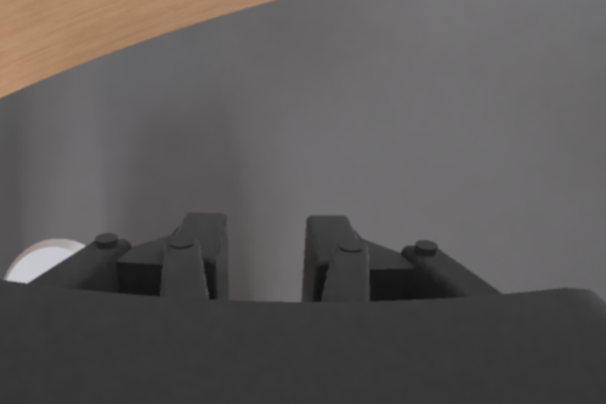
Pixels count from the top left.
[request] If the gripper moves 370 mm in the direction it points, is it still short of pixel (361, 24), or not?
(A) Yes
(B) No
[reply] (B) No
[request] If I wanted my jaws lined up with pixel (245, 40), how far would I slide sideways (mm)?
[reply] 19 mm left
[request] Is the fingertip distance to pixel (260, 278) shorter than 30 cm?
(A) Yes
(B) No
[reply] (A) Yes
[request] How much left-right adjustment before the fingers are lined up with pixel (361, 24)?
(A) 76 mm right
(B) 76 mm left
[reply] (A) 76 mm right
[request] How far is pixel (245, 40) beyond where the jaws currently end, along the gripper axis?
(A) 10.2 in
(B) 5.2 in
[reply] (A) 10.2 in
